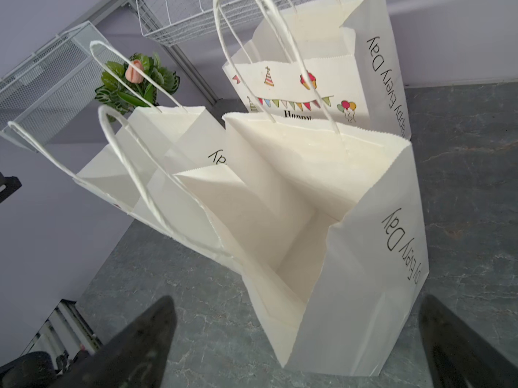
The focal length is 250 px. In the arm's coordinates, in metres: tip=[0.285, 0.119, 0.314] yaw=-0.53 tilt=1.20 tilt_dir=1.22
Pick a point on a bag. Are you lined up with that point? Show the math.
Bag: at (342, 61)
Where the gripper would land if it went straight down: (393, 368)
Error right in the picture ≈ 0.033 m (measured parallel to the ground, though from here the point appears left of the landing spot)
Error up in the picture ≈ 0.212 m
Picture right, in the arm's axes = (cos(yaw), sin(yaw)) = (cos(-0.53), sin(-0.53)) = (0.863, -0.506)
Picture up, in the arm's axes = (-sin(yaw), cos(yaw)) = (0.506, 0.863)
Move = error right × picture right + error up × picture up = 0.033 × (0.863, -0.506) + 0.212 × (0.506, 0.863) = (0.136, 0.166) m
New position = tip + move = (0.285, 0.119) + (0.136, 0.166) = (0.421, 0.285) m
Distance to move = √(0.136² + 0.166²) = 0.215 m
Lined up (within 0.02 m)? 0.215 ≥ 0.02, so no
